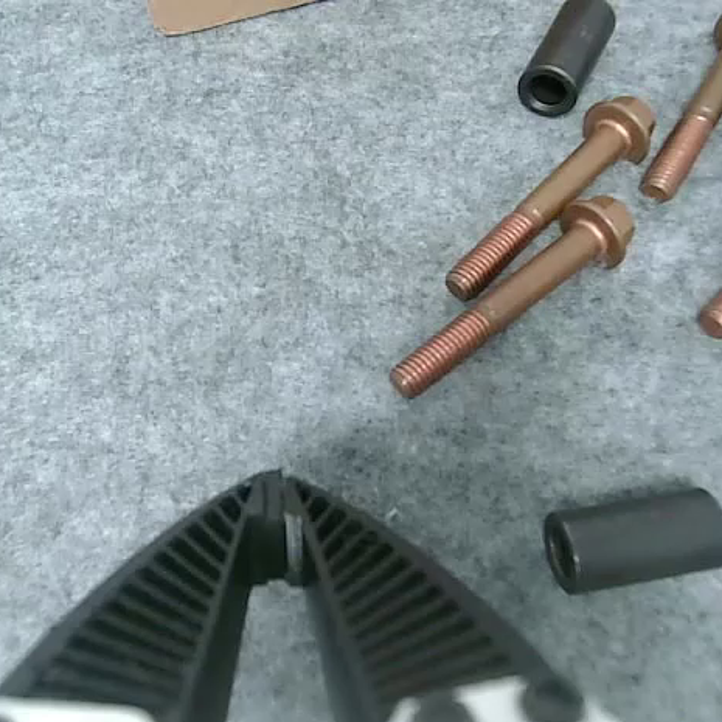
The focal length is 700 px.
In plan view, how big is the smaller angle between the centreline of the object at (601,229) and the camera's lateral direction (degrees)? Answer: roughly 35 deg
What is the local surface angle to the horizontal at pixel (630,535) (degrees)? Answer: roughly 2 deg
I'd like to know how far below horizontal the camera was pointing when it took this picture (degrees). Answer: roughly 65 deg
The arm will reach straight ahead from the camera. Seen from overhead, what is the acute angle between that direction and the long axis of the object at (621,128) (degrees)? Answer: roughly 49 deg
